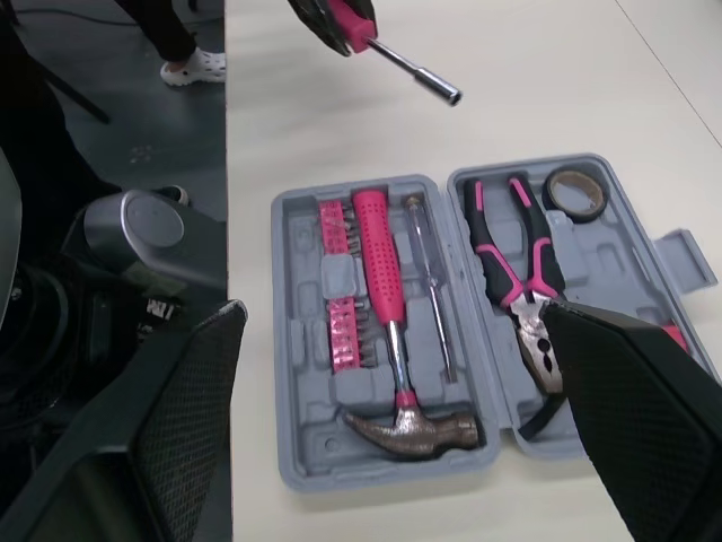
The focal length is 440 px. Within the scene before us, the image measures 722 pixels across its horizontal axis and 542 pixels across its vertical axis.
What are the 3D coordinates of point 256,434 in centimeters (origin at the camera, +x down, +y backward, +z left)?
(9.4, -26.1, 6.3)

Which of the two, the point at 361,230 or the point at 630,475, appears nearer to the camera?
the point at 630,475

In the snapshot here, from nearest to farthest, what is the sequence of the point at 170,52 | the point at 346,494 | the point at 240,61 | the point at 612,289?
the point at 346,494 < the point at 612,289 < the point at 240,61 < the point at 170,52

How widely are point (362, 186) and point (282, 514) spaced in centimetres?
21.5

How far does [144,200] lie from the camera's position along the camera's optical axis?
0.415 metres

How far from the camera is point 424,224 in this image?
311 mm

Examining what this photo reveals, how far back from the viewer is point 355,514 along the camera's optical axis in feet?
0.778

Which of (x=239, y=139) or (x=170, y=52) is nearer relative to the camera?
(x=239, y=139)

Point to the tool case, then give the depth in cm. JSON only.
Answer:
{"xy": [296, 383], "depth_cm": 26.5}

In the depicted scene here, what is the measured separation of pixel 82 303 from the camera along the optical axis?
12.67 inches

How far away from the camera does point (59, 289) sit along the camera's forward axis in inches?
12.18

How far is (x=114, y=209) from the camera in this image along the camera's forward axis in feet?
1.293

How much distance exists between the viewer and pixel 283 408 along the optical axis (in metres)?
0.252

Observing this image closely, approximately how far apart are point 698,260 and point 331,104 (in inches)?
11.59

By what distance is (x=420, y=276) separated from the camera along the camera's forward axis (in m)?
0.294

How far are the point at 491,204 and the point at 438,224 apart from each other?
0.047 meters

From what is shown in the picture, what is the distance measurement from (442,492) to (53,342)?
0.876 ft

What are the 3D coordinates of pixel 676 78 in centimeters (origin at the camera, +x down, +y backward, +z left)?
(-17.4, -38.5, -27.6)
